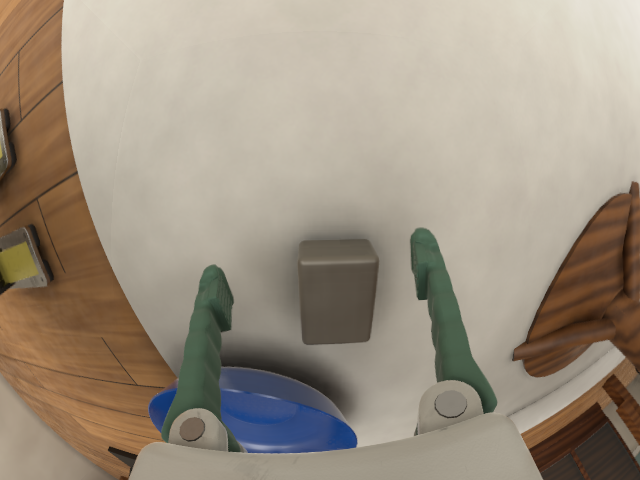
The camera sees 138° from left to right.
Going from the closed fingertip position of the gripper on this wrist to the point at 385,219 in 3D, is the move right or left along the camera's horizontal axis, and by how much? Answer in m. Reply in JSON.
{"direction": "right", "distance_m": 0.065}

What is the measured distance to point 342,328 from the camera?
243 millimetres

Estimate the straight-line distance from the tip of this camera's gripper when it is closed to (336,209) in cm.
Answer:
8.6

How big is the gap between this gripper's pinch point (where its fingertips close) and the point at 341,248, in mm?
61

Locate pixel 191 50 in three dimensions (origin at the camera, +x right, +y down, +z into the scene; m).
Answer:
(-0.117, -0.173, 0.180)

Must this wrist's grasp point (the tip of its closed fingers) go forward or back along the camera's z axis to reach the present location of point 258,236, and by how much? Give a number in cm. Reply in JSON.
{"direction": "forward", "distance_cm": 7.7}

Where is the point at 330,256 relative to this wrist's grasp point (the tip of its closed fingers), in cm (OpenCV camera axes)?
(1.0, -0.5, 4.3)

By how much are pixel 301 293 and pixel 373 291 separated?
63mm

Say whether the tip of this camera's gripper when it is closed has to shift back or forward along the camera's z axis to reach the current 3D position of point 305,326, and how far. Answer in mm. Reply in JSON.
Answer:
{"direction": "forward", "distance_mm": 65}

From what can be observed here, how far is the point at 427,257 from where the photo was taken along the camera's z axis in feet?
0.442

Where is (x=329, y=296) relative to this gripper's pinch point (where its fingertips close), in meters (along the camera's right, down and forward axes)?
(0.010, 0.031, 0.053)

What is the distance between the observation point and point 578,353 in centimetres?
38.3

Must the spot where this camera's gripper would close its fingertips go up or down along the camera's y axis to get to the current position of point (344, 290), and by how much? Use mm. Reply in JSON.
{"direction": "down", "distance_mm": 25}

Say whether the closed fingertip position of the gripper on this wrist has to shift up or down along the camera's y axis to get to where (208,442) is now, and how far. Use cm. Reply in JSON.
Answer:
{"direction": "down", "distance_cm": 4.0}

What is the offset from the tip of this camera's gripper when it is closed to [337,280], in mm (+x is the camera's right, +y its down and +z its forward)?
(16, 16, 47)

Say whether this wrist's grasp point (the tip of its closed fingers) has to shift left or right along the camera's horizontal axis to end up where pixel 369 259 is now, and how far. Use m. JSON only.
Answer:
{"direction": "right", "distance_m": 0.043}

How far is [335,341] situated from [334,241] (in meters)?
0.099

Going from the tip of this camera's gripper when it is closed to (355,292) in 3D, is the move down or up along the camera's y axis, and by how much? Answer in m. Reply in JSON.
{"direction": "down", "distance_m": 0.027}

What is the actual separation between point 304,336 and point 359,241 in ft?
0.348

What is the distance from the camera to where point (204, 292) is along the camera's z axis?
0.146 m
